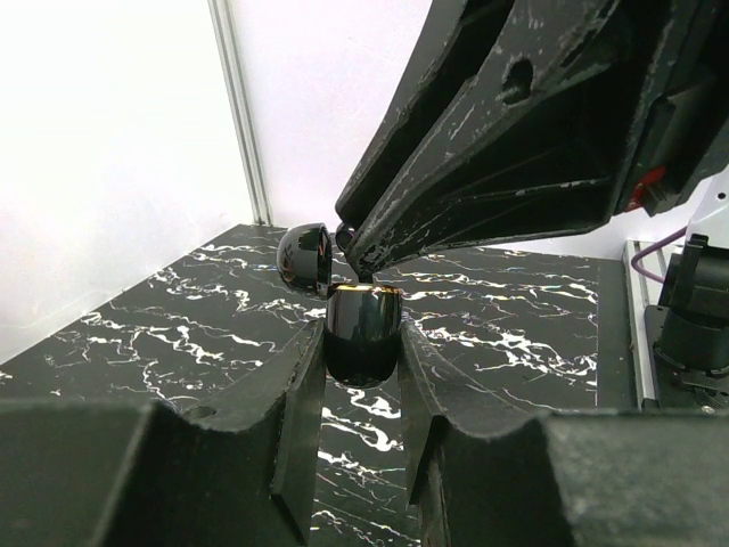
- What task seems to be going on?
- Two grippers handling a small open item.
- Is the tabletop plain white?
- No, it's black with white marbling.
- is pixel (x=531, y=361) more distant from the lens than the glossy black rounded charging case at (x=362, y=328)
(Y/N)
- Y
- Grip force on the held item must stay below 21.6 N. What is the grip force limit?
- The grip force must stay below 21.6 N.
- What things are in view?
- Black grippers, glossy black open case, marbled surface, white walls, purple cable.
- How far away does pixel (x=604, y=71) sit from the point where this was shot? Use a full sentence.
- The distance from the camera to pixel (x=604, y=71) is 3.8 inches.
